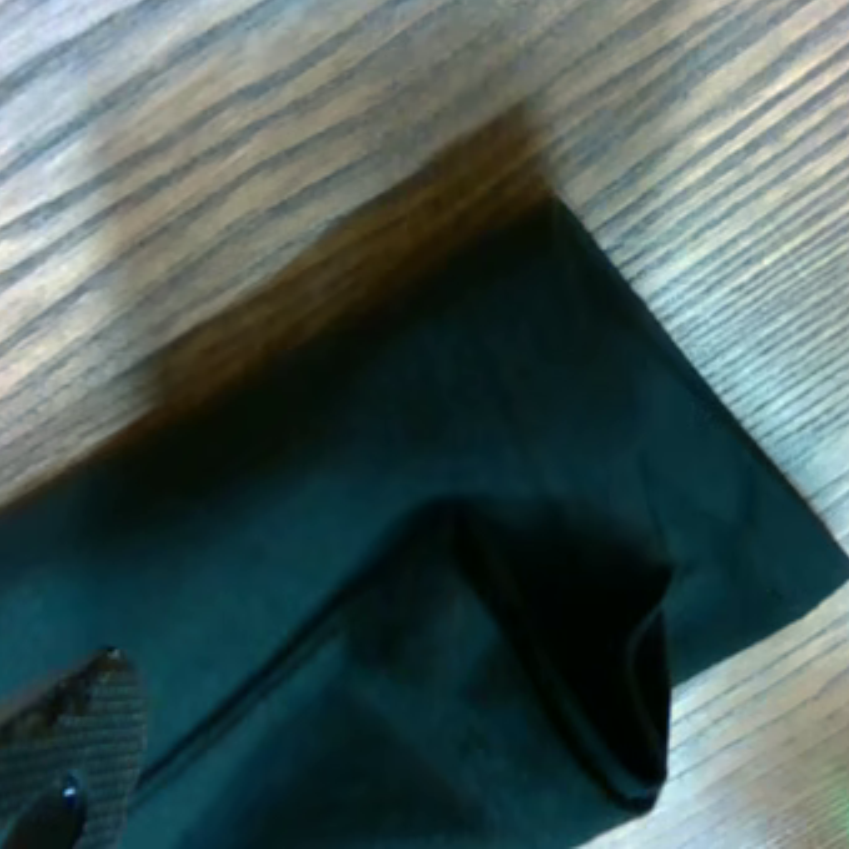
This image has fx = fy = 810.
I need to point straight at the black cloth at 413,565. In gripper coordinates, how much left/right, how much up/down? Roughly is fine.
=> Left: 0.02m, down: 0.03m
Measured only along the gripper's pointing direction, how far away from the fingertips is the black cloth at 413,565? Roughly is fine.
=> ~0.07m
